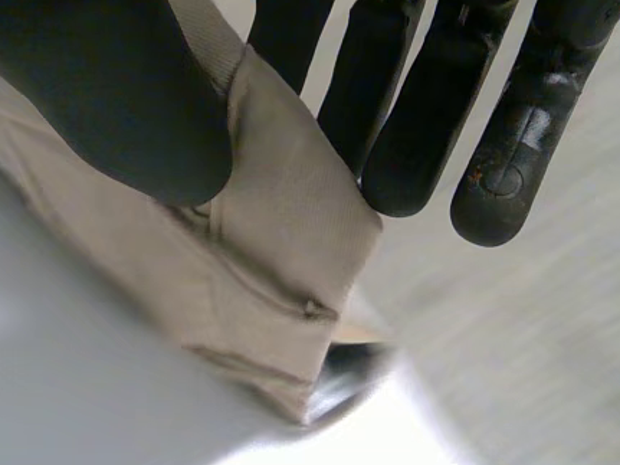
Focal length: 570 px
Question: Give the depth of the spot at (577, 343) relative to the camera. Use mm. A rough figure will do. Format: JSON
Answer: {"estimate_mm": 526}

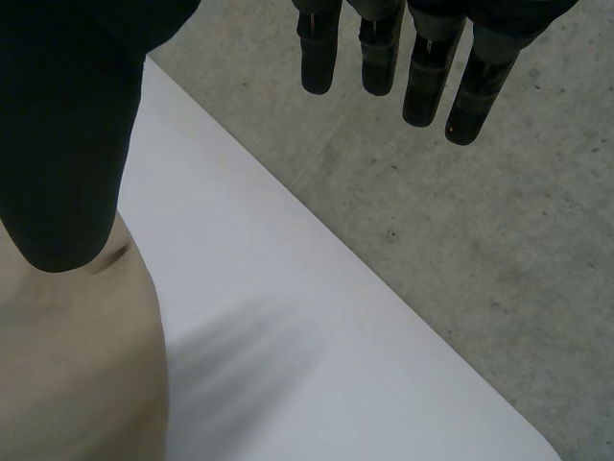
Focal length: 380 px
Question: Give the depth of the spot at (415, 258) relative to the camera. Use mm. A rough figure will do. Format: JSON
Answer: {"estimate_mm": 666}

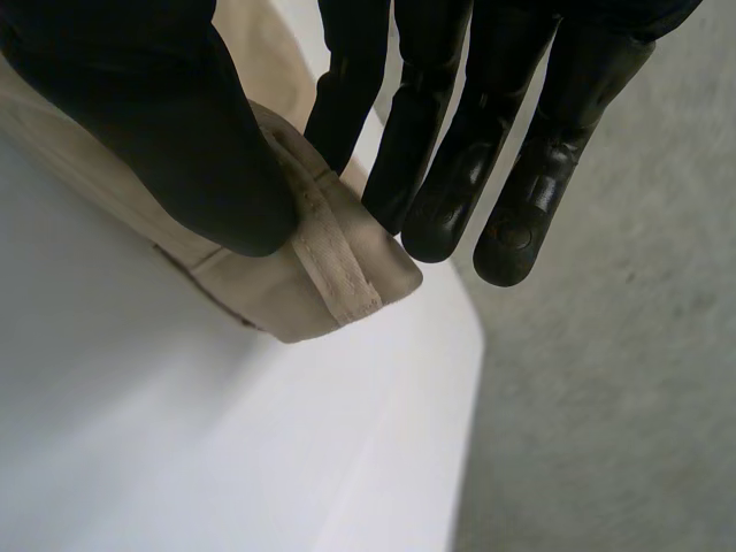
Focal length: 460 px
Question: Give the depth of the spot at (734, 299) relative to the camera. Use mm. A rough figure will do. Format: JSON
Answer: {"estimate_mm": 564}

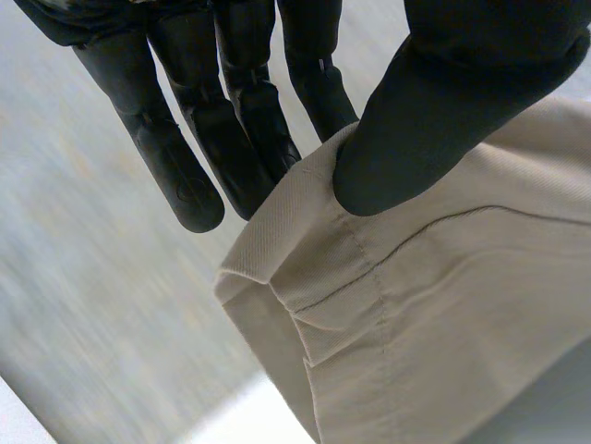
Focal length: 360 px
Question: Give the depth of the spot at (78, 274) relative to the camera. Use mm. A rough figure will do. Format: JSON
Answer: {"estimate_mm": 551}

